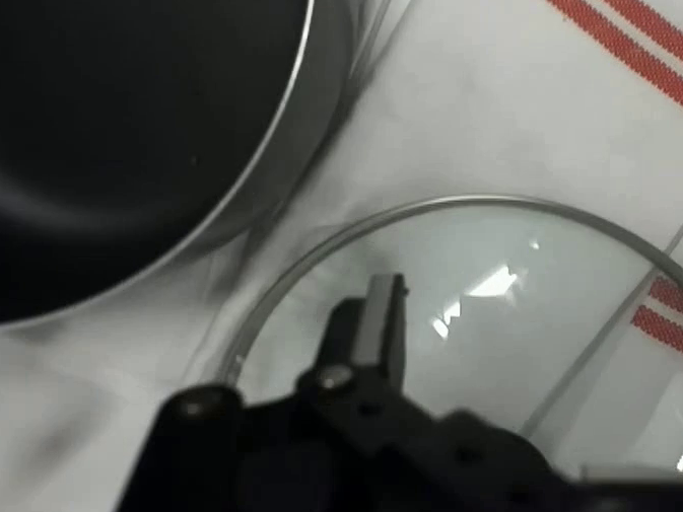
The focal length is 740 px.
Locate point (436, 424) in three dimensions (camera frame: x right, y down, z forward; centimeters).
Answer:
(1.3, 2.2, 9.9)

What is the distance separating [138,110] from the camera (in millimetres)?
350

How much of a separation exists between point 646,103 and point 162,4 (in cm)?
21.6

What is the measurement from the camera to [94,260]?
340 mm

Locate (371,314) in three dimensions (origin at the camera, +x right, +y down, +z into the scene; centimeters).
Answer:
(0.6, 1.1, 13.9)

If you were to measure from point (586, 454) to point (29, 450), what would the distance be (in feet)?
0.87

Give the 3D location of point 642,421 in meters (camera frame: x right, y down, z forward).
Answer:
(0.132, 0.073, 0.314)

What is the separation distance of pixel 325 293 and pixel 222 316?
48mm

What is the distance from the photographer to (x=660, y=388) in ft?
1.02

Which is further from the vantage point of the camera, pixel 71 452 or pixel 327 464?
pixel 71 452

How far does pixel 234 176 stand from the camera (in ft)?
1.12

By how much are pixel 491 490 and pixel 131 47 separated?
1.013ft

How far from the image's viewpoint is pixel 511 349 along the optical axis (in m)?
0.33

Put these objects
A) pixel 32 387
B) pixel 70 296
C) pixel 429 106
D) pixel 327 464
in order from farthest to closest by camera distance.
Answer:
pixel 32 387, pixel 429 106, pixel 70 296, pixel 327 464

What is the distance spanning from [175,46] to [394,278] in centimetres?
22.8

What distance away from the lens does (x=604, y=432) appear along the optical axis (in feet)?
1.05

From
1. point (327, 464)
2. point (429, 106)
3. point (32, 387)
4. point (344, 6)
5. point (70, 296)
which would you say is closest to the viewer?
point (327, 464)

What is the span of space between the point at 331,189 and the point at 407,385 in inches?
3.75

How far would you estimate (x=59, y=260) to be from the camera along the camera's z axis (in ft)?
1.12

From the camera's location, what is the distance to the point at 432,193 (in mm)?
325

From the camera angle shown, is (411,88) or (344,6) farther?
(411,88)

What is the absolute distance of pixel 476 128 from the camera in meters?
0.32

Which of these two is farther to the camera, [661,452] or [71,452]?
[71,452]
